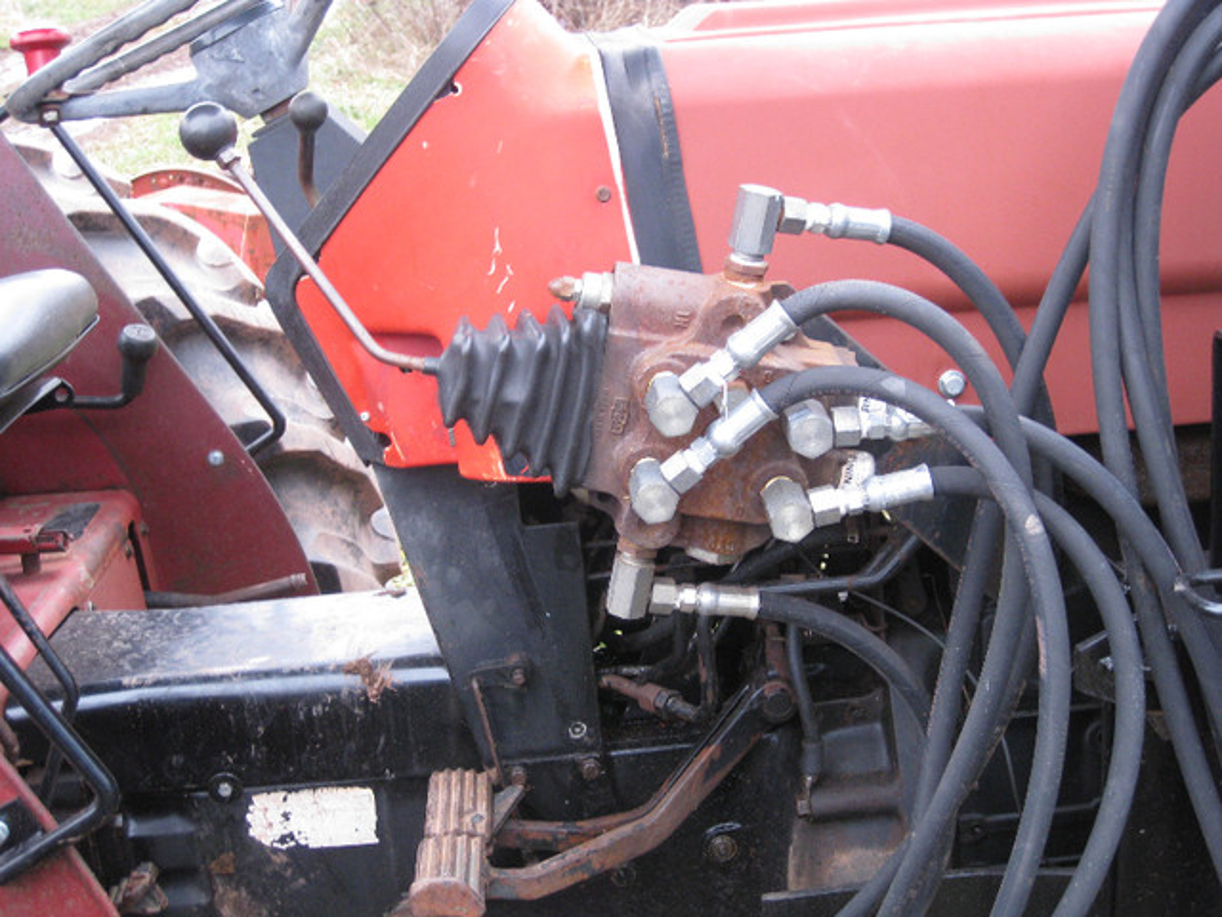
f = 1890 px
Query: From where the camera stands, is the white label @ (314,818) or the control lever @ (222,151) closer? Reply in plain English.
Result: The closer one is the control lever.
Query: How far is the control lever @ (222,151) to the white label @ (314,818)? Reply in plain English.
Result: Looks like 0.66 m.
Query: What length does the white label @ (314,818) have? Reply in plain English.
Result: I'd guess 0.13 m.
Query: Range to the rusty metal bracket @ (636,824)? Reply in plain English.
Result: About 1.76 m from the camera.
